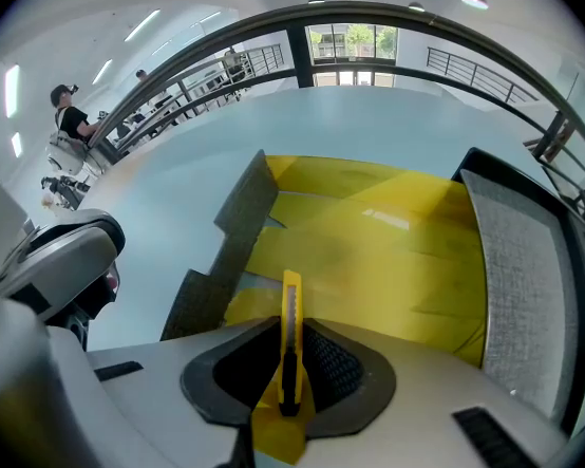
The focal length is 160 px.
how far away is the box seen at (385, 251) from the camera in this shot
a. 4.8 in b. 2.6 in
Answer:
a
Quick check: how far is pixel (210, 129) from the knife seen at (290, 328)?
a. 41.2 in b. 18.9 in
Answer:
b
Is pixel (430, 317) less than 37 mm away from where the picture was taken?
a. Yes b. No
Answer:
b
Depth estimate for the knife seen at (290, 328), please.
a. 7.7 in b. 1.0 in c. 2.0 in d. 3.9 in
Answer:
d
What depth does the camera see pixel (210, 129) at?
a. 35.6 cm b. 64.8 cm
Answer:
a
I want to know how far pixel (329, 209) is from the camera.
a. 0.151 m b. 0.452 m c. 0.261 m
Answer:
a
